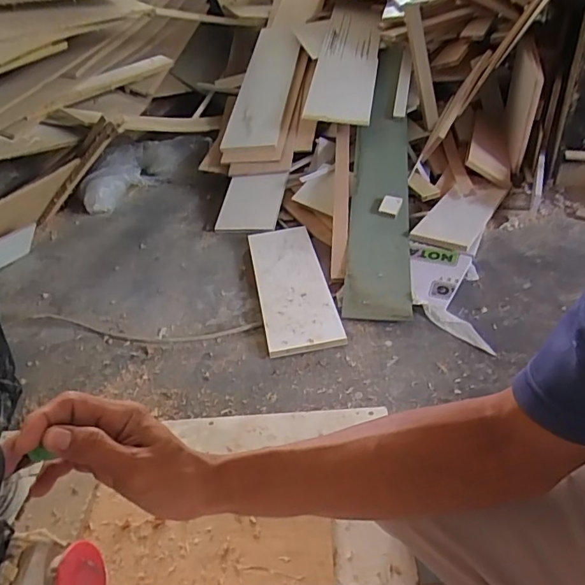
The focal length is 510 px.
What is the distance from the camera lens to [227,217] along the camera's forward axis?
1501 millimetres

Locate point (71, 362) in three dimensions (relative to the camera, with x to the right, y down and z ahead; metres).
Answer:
(-0.491, 0.155, 1.134)

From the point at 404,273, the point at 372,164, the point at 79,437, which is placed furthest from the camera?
the point at 372,164

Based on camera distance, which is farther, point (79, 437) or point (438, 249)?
point (438, 249)

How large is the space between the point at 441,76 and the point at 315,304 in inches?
36.32

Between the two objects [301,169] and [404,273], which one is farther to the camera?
[301,169]

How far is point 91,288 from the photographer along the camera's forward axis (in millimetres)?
1357

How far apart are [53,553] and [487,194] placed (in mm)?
1409

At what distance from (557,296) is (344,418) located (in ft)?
2.314

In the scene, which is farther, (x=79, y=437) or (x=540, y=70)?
(x=540, y=70)

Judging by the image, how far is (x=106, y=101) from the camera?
1.512 meters

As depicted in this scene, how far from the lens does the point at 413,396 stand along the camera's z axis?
958 mm

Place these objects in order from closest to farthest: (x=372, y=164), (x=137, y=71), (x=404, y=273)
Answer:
(x=404, y=273) < (x=372, y=164) < (x=137, y=71)

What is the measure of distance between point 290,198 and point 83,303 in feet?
2.105

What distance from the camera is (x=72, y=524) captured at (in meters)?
0.568

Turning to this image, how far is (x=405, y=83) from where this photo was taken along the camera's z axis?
4.973 ft

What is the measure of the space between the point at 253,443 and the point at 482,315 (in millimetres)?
668

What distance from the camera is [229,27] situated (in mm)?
1877

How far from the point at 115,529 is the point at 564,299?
39.14 inches

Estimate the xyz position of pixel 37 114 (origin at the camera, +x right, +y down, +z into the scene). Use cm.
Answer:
(-66.8, -46.7, 133.7)

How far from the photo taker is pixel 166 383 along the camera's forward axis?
41.60 inches

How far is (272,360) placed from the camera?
106.7 cm

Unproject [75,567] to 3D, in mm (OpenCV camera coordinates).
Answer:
(-116, 148, 274)
